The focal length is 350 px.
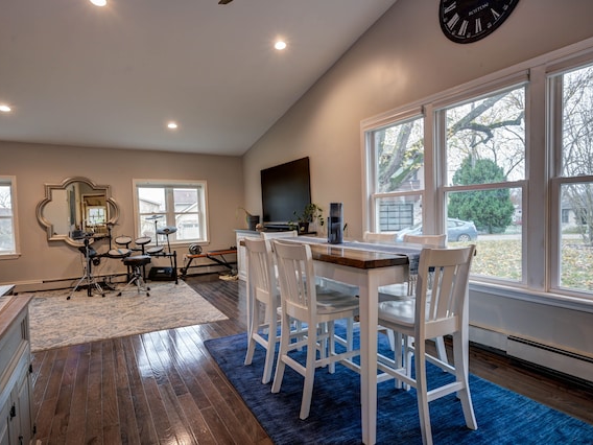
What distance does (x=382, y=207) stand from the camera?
3.98 meters

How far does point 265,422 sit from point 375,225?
2559 millimetres

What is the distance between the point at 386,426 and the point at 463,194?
2076 millimetres

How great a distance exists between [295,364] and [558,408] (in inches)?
61.0

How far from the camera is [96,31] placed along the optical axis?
11.1 ft

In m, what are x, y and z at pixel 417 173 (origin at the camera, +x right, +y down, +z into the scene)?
(1.22, -0.49, 3.54)

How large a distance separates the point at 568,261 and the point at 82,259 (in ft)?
21.9

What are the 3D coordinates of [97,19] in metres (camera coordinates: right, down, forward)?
(-1.82, -1.86, 3.24)

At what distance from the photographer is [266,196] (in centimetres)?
633

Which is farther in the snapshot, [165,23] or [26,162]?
[26,162]

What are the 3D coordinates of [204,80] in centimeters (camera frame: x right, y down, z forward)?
(-116, -178, 444)

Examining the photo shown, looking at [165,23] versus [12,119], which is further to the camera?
[12,119]

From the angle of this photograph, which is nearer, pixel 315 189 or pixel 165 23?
pixel 165 23

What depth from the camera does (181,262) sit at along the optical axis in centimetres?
688

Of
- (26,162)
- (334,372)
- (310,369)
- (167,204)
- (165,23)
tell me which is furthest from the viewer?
(167,204)

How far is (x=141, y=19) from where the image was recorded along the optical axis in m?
3.32

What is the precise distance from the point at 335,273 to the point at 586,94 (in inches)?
80.9

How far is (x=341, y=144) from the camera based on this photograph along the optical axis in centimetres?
440

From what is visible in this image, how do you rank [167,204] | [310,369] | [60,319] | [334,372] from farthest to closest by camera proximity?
[167,204] > [60,319] > [334,372] > [310,369]

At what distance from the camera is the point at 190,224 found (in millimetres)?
7120

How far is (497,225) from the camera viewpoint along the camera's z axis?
9.40 ft

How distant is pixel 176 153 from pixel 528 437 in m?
6.62

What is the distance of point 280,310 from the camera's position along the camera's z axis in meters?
2.38
